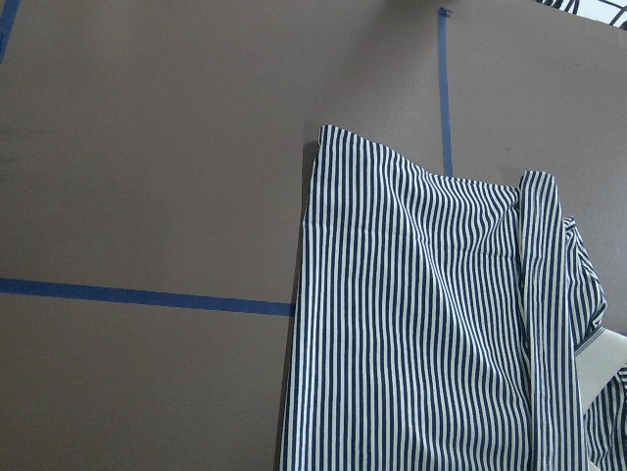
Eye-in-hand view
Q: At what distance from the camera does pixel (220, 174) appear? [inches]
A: 14.9 in
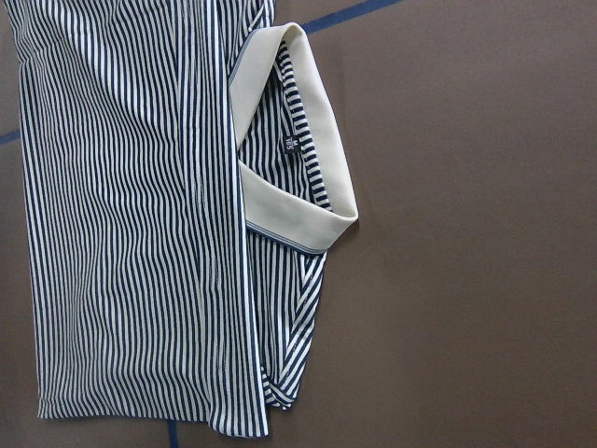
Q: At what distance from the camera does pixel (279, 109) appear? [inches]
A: 14.2 in
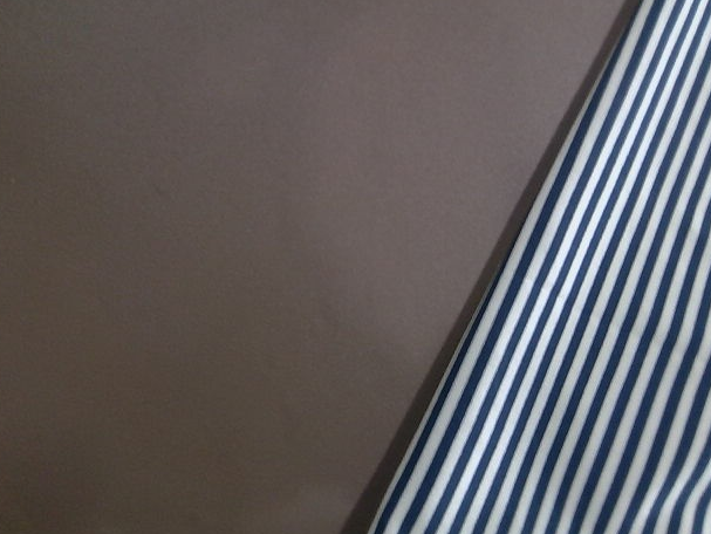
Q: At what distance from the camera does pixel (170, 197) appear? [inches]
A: 6.3 in
